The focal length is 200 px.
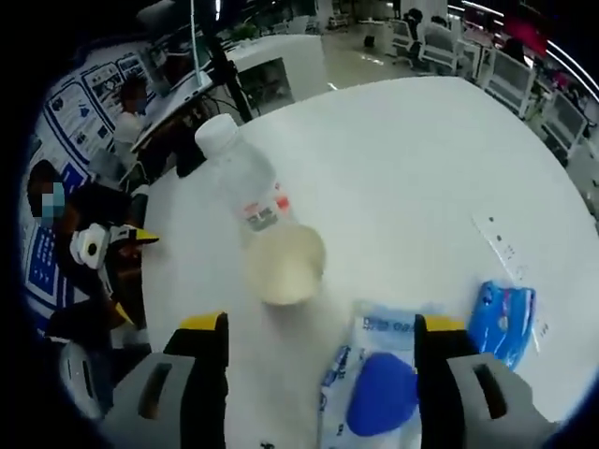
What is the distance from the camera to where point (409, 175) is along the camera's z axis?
0.877 feet

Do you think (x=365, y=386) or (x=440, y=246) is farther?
(x=440, y=246)

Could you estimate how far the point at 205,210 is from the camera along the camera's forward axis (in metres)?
0.29

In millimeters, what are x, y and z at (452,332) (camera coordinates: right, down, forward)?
(64, 51, 70)

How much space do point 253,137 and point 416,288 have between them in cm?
39.2

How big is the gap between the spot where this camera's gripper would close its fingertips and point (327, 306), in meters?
0.08

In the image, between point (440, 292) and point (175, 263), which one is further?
point (175, 263)

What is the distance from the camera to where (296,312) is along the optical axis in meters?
0.20

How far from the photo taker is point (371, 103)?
0.37m

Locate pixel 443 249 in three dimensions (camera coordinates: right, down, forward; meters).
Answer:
(0.152, 0.027, 0.212)

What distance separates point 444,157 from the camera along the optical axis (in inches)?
10.92

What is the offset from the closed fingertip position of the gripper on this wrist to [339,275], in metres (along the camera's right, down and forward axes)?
(0.010, -0.002, 0.090)

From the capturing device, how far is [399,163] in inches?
11.04

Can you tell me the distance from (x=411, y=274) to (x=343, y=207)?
12.1cm

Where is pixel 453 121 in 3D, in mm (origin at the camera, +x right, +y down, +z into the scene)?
(300, -242, 325)

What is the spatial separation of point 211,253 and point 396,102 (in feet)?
1.58

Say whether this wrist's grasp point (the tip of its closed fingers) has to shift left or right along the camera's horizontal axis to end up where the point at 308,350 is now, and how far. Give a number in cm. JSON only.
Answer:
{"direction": "left", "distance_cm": 2.4}

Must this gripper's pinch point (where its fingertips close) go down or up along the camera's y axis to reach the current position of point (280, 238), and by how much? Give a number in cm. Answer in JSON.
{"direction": "up", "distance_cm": 4.6}

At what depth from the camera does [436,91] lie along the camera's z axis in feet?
1.31

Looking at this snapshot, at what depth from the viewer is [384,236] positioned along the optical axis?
0.758 feet

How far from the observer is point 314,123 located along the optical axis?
0.35 metres

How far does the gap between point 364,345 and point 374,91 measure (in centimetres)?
52.8

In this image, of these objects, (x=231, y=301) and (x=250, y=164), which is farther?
(x=231, y=301)

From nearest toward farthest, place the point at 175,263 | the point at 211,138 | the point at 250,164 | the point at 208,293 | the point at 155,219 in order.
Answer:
the point at 211,138
the point at 250,164
the point at 208,293
the point at 175,263
the point at 155,219

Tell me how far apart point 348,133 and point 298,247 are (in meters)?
0.26

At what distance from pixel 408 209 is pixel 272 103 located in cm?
202.1

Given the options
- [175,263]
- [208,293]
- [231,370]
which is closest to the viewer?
[231,370]
